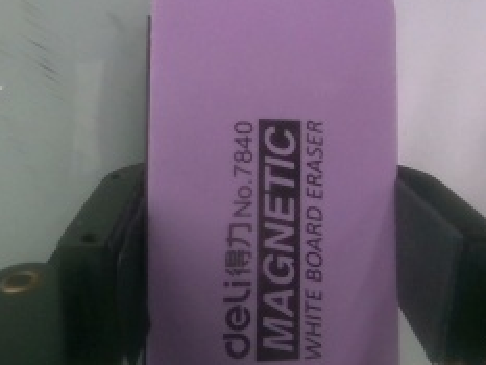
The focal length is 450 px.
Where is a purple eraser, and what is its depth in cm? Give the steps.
Location: (272, 147)
Endpoints: (149, 188), (393, 188)
Span in pixels = 393 - 149 = 244 px
Physical span ≈ 4.9 cm
Depth = focal length * physical span / span in pixels = 450 * 4.9 / 244 = 9.0 cm
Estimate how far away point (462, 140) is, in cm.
29.1
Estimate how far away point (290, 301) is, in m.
0.086
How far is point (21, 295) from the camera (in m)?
0.064
